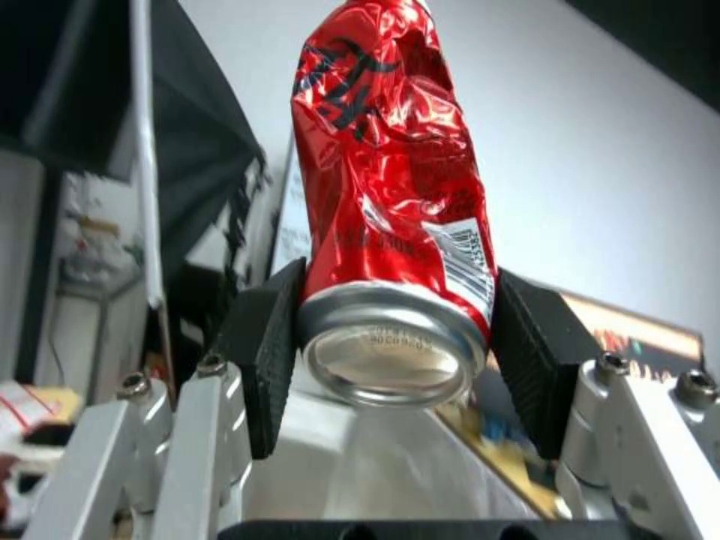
<question>Based on this photo, what's the distance between the point at (676, 276) and the point at (18, 355) (inches)?</question>
<answer>154.2 inches</answer>
<question>Based on this photo, what's the distance between the point at (105, 61) and the point at (677, 130) (inches)?</question>
<answer>142.9 inches</answer>
<question>Based on this photo, what's the distance between the point at (190, 56) and the point at (523, 248) (inches)?</question>
<answer>97.2 inches</answer>
<question>How far from the camera would you say the point at (157, 159) is (inches)?</question>
<answer>37.8 inches</answer>
<question>Checking: how far is the point at (105, 61) from my camera right now (inches)?</question>
<answer>32.1 inches</answer>
<question>How much depth separates the point at (190, 56) from the point at (523, 248) (inches)?</question>
<answer>70.1 inches</answer>
